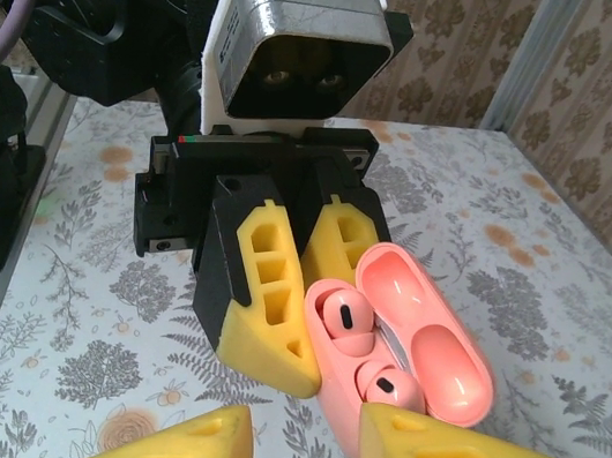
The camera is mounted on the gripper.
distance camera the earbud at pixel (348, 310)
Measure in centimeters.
Approximately 13.4 cm

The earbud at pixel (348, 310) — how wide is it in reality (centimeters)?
Approximately 1.5 cm

